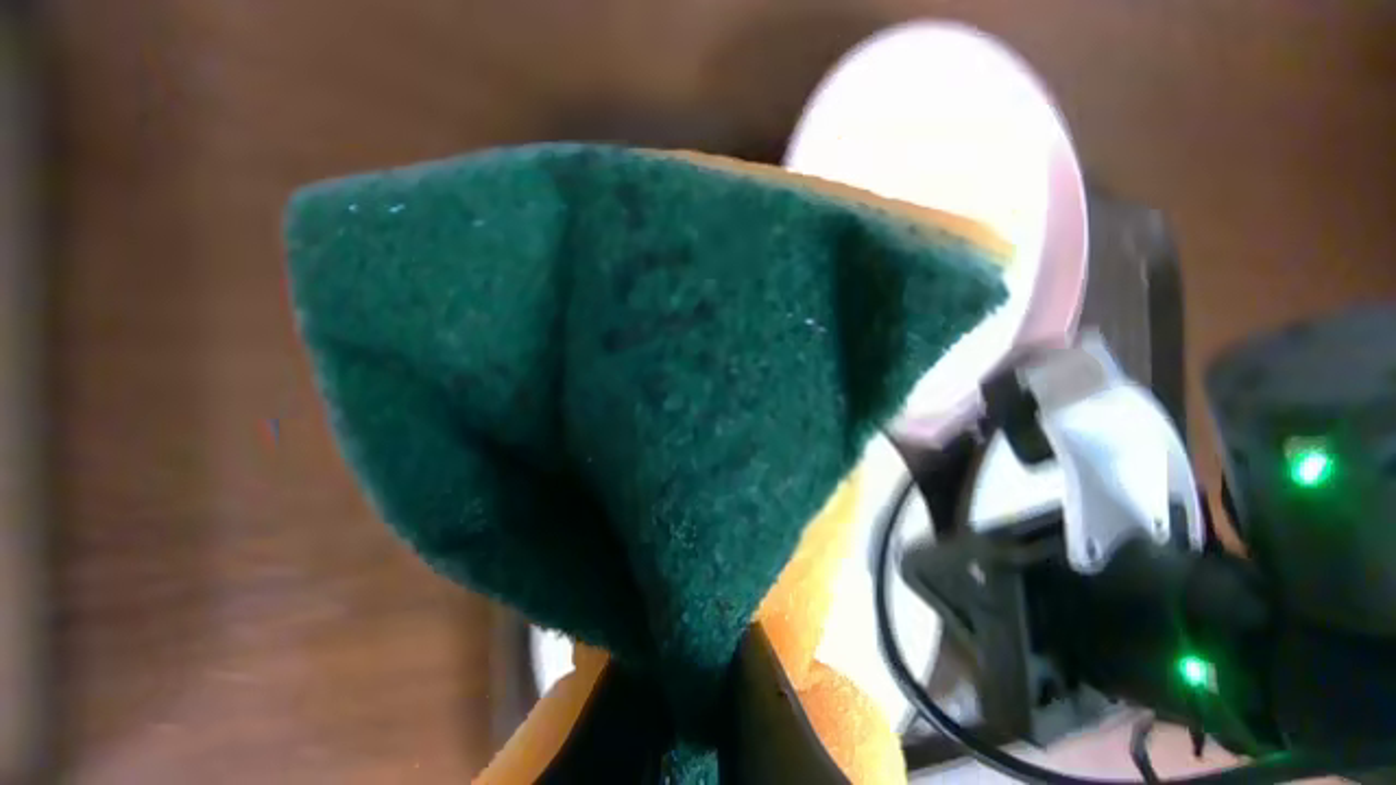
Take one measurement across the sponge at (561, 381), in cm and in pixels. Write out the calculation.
Actual size ≈ 5.4 cm
Edges: (437, 570), (708, 159)
Size in pixels = √((708 - 437)² + (570 - 159)²) = 492 px
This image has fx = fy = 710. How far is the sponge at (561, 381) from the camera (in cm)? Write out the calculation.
Distance from the camera = focal length × actual size / size in pixels = 710 × 5.4 / 492 = 7.8 cm
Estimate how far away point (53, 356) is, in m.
0.223
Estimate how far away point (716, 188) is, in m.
0.077
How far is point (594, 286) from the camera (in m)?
0.077
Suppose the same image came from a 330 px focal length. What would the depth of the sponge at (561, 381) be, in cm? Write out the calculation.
Distance from the camera = focal length × actual size / size in pixels = 330 × 5.4 / 492 = 3.6 cm
